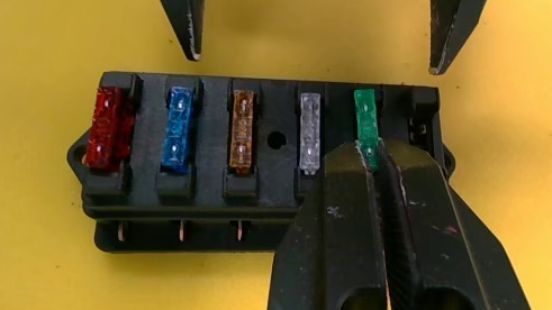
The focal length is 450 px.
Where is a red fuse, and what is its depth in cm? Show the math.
Position in the image: (106, 128)
Edge pixels: (103, 170), (120, 88)
Size in the image = √((120 − 103)² + (170 − 88)²) = 84 px
Real size ≈ 2.0 cm
Depth = focal length × real size / size in the image = 450 × 2.0 / 84 = 10.7 cm
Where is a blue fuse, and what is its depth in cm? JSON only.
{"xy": [177, 130], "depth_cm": 10.3}
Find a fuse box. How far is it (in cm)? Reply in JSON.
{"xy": [259, 184], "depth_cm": 10.8}
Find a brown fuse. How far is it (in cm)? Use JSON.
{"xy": [243, 133], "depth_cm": 10.6}
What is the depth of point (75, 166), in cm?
11.9
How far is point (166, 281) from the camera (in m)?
0.12
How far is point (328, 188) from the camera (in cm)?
7.3
